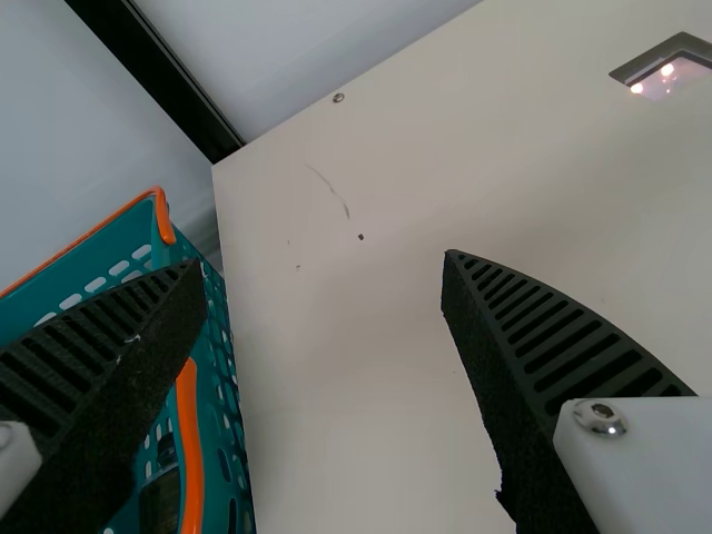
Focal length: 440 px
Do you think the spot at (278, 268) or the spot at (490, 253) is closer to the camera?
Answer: spot at (490, 253)
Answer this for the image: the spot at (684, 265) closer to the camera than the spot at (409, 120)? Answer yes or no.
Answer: yes
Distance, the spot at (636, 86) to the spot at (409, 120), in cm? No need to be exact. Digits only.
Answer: 18
